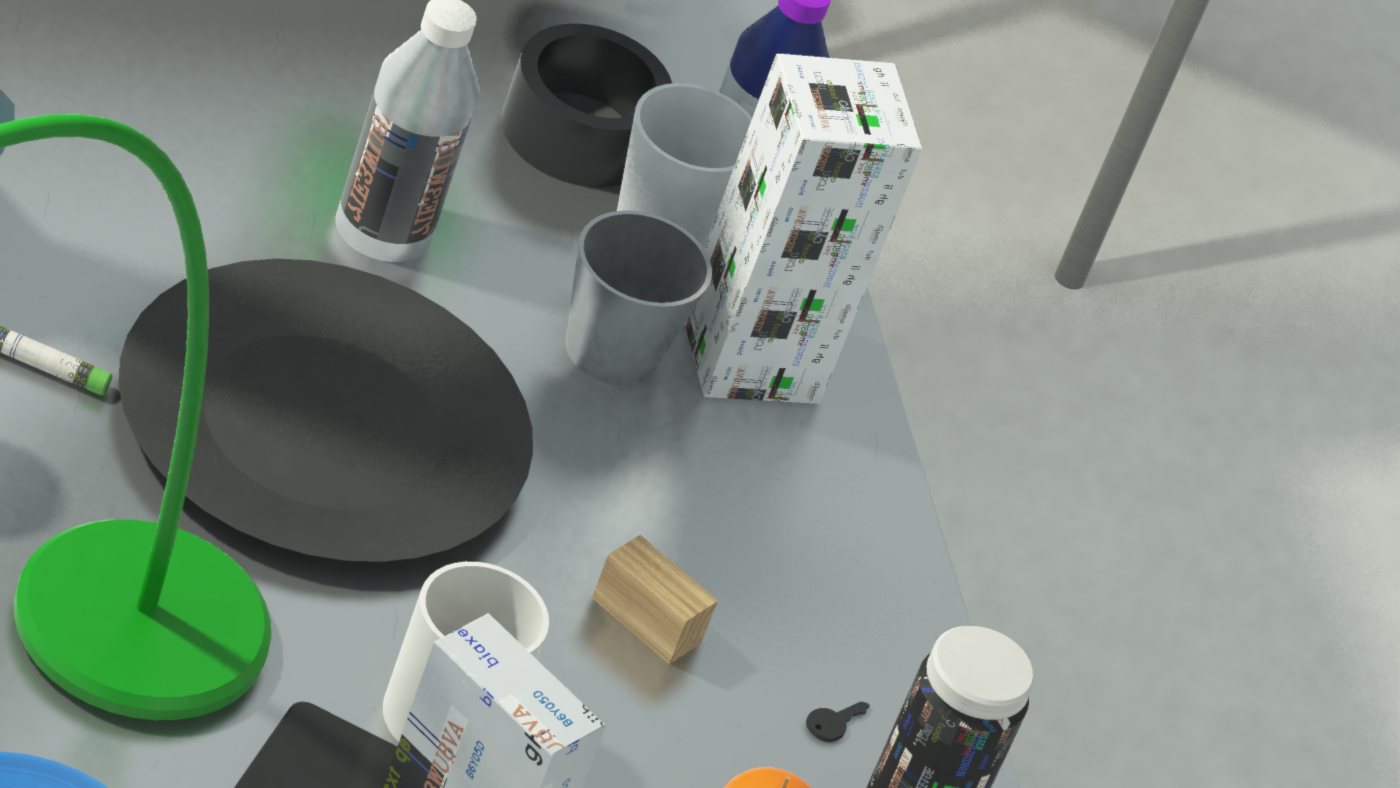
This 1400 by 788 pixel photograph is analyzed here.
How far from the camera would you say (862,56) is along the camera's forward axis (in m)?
4.75

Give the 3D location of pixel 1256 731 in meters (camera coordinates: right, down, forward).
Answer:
(0.453, 0.275, 4.260)

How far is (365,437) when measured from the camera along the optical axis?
3.01 metres

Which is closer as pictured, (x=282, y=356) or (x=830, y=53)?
(x=282, y=356)

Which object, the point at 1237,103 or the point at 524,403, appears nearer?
the point at 524,403

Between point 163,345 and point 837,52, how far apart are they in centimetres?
182.1

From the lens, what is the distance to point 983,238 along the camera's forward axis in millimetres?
4616

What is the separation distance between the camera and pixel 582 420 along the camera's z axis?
3072 mm

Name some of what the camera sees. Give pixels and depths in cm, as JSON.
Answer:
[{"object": "key", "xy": [833, 721], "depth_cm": 294.6}, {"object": "cup", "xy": [632, 294], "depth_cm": 312.8}]

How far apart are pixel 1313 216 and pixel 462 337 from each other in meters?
1.84

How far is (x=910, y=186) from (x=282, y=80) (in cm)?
149.0

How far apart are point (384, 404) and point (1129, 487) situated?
1507 millimetres

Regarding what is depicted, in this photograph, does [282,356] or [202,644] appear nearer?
[202,644]

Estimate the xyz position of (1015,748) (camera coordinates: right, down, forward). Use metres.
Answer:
(0.251, 0.282, 4.170)

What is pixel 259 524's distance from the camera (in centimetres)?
291.8

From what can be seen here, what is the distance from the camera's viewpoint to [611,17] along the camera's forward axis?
3.35 metres

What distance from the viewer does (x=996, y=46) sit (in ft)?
15.81

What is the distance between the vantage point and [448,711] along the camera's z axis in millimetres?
2674
